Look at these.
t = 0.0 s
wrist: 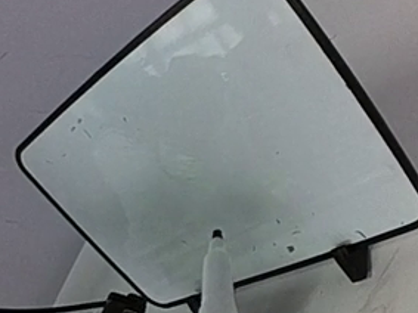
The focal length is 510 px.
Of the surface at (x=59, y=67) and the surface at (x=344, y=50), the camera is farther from the surface at (x=59, y=67).
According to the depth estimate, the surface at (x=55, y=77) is 763 millimeters from the camera.
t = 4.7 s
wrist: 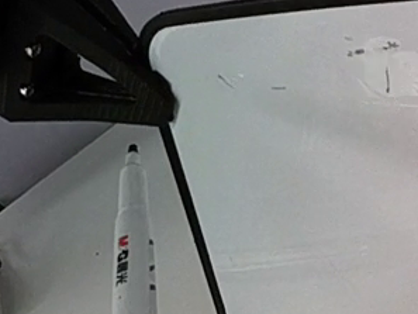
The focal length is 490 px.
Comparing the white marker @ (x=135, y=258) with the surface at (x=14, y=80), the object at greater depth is the surface at (x=14, y=80).
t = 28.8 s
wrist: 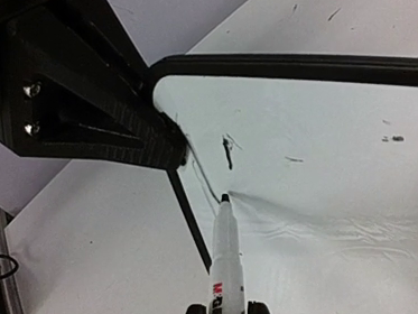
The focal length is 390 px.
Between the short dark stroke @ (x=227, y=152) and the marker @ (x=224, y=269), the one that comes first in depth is the marker.
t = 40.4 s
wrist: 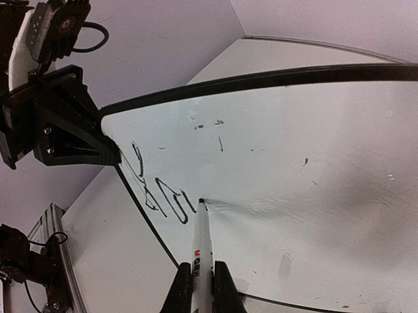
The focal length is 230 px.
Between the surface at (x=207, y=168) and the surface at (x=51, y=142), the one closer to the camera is the surface at (x=207, y=168).
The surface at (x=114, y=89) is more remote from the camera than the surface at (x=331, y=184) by 392 millimeters.
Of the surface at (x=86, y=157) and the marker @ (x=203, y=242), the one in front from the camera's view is the marker @ (x=203, y=242).
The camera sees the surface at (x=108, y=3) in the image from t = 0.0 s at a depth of 808 millimeters.
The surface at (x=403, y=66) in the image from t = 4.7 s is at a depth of 136 millimeters.
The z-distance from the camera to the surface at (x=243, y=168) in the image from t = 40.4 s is 116 millimeters.
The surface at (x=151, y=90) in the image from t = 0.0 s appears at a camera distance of 347 millimeters.
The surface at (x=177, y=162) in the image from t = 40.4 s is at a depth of 139 millimeters.
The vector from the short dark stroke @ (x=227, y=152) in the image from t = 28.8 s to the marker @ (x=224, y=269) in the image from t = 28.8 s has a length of 43 millimeters.
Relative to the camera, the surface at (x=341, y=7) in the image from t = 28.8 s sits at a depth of 434 millimeters.
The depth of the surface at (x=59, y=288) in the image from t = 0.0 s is 769 millimeters.
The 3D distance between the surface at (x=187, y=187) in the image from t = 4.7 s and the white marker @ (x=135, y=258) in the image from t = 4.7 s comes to 116 millimeters.
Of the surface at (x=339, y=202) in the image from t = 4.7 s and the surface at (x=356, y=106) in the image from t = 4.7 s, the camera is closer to the surface at (x=356, y=106) in the image from t = 4.7 s.
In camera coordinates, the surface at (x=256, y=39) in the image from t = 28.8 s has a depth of 476 millimeters.
